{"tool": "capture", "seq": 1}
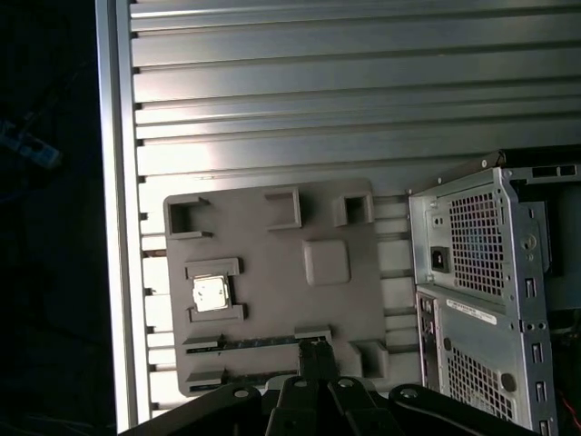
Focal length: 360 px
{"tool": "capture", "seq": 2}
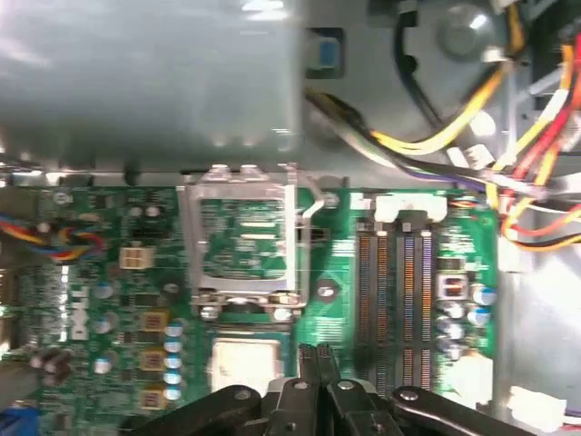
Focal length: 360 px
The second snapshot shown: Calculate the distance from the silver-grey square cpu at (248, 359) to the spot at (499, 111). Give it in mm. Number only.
176

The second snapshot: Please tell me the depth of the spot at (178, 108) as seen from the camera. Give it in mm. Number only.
87

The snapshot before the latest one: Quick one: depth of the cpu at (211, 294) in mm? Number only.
360

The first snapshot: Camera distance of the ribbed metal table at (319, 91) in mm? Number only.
390

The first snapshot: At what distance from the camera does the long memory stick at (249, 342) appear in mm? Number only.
363

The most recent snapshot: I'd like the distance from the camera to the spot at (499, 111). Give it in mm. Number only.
182

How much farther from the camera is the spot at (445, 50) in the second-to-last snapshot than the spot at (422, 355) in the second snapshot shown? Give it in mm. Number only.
226

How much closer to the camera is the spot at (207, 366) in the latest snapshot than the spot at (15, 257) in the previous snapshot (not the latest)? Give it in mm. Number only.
1007

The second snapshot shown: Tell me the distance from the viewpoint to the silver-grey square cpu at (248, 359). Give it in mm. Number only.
168

